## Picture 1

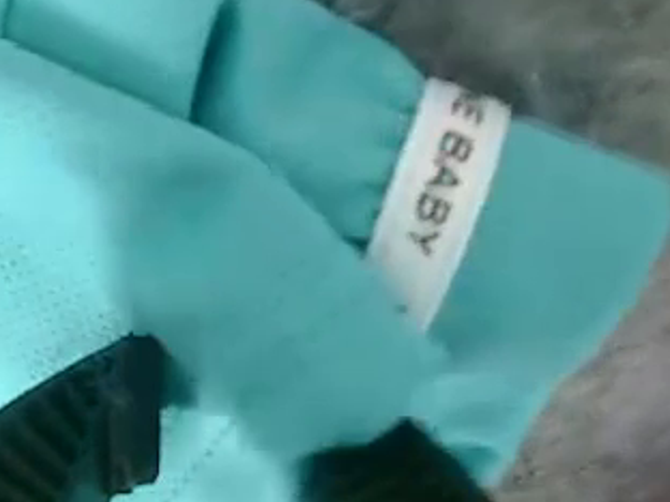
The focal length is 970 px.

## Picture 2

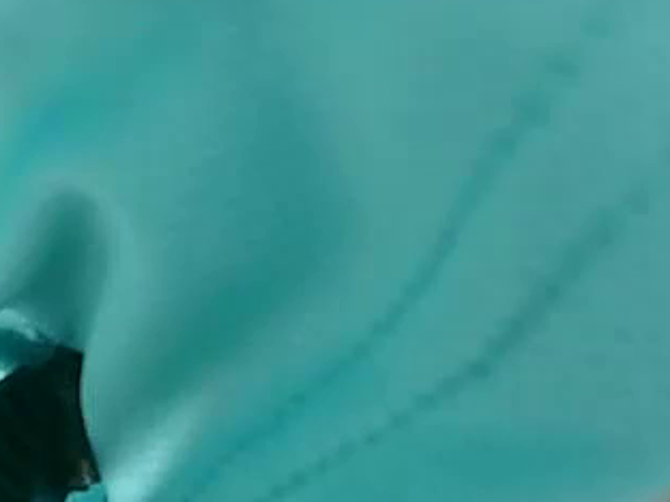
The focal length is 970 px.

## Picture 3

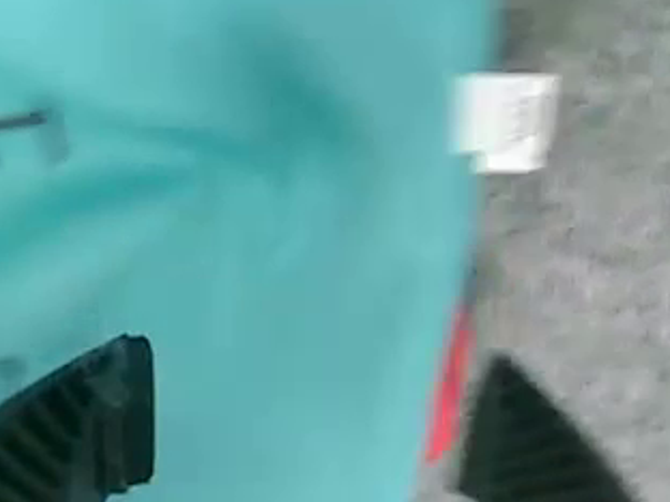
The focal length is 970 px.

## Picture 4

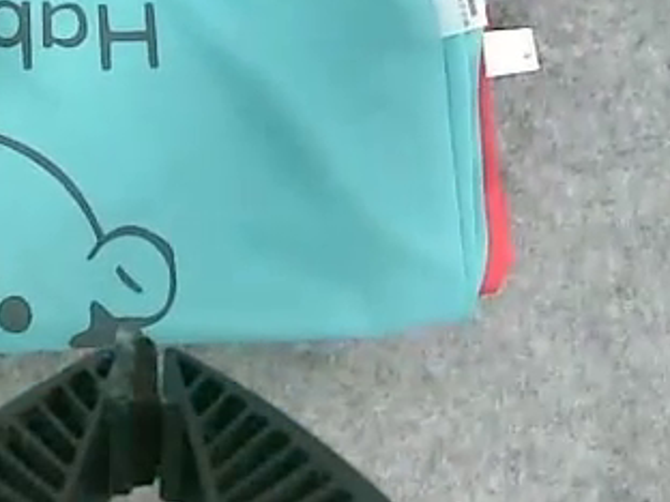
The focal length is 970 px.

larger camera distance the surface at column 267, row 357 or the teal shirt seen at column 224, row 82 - the surface at column 267, row 357
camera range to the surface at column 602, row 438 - 35.7 cm
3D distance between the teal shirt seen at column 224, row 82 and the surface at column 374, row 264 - 6.7 cm
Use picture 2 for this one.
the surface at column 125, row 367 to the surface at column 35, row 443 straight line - 1.5 cm
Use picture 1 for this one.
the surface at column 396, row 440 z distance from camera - 11.3 cm
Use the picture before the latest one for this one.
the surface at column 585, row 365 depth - 25.8 cm
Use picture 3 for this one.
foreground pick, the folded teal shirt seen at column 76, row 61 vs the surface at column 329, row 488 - the folded teal shirt seen at column 76, row 61
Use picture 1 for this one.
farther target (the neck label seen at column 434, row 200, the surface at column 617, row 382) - the surface at column 617, row 382
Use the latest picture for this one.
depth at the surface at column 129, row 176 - 26.8 cm
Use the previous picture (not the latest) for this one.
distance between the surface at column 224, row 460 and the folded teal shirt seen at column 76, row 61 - 8.5 cm
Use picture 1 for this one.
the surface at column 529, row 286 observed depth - 12.9 cm
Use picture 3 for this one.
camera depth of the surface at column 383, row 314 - 19.1 cm
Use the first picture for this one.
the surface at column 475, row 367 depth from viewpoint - 13.2 cm
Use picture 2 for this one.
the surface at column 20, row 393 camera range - 11.2 cm
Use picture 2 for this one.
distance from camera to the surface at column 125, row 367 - 11.7 cm
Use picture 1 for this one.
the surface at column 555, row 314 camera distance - 13.0 cm
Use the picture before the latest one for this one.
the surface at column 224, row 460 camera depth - 19.7 cm
